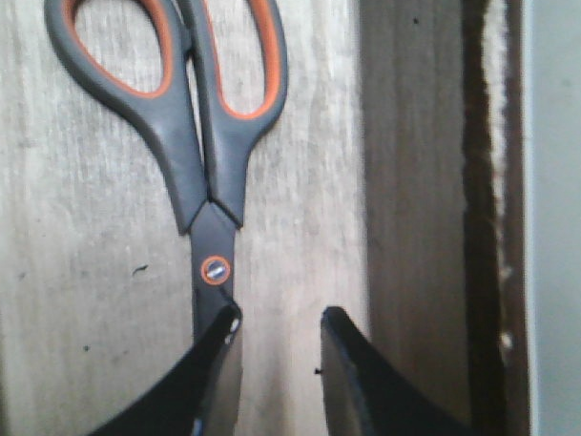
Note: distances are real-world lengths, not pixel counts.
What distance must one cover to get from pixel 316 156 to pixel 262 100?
0.033m

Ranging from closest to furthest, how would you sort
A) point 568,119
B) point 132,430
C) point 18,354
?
point 132,430 < point 568,119 < point 18,354

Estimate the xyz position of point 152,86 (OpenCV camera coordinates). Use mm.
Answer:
(-51, -49, 175)

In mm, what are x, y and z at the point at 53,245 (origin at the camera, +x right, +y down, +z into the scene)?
(-80, 9, 160)

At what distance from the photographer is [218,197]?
17.8 cm

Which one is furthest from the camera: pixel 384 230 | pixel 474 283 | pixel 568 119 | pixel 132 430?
pixel 384 230

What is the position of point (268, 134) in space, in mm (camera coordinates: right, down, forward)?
(-9, -35, 193)

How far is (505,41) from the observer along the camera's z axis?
0.399 ft

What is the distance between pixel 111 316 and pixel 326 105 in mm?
120

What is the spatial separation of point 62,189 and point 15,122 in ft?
0.084

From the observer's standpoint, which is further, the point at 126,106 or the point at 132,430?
the point at 126,106

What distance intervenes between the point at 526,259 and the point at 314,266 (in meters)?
0.094

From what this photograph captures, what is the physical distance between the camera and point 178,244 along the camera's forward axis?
179 mm

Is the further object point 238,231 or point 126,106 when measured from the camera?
point 238,231

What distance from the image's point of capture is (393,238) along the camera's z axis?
21.2 centimetres

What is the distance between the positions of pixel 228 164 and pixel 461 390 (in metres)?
0.111

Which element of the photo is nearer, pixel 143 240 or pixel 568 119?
pixel 568 119

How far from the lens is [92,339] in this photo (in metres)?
0.165

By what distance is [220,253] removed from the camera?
18.0 centimetres

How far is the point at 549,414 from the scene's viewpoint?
0.384ft

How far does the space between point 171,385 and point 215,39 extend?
0.471ft

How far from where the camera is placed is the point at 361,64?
209mm

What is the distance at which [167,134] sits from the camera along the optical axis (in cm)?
17.2
